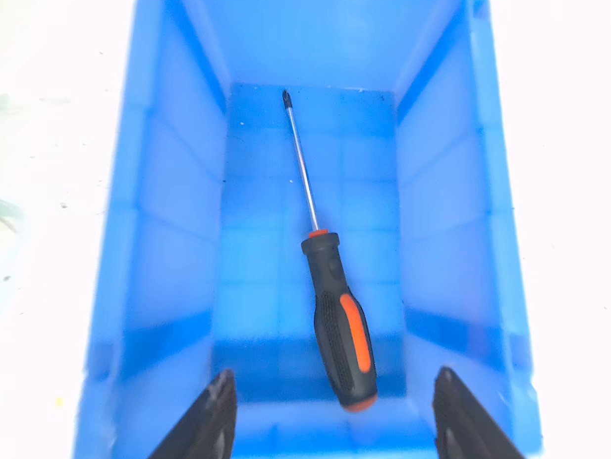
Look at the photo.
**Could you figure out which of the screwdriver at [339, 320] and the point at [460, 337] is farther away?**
screwdriver at [339, 320]

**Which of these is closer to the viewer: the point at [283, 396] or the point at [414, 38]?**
point at [414, 38]

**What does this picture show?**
A screwdriver with a black and orange handle lies in a blue bin, with the dark tips of a gripper at the bottom of the view.

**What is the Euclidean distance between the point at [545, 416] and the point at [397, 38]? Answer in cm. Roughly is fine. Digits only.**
25

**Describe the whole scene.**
A blue rectangular bin sits on a bright, washed-out white surface, seen from above. Inside it is a single screwdriver with a thin metal shaft and a black handle with orange parts, its tip pointing toward the top of the picture. Two dark gripper fingers reach in from the bottom edge, one on each side of the handle, and aren't holding anything.

